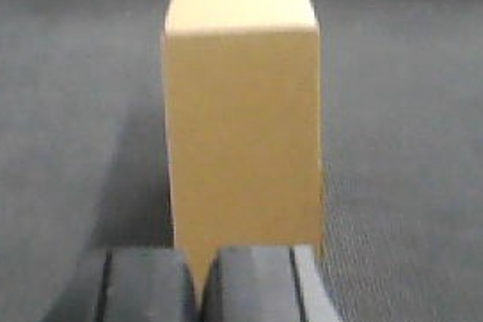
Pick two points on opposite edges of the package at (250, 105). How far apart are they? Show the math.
Real size ≈ 5.4 cm
Opposite edges: (165, 108), (319, 104)
Apparent size = sqrt((319 - 165)^2 + (108 - 104)^2) = 154 px
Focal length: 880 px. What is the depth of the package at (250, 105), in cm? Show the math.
Distance = focal length * real size / apparent size = 880 * 5.4 / 154 = 30.9 cm
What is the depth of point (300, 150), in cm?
31.5
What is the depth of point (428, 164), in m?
0.545
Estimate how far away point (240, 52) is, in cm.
30.1
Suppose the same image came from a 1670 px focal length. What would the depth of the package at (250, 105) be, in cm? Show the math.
Distance = focal length * real size / apparent size = 1670 * 5.4 / 154 = 58.6 cm
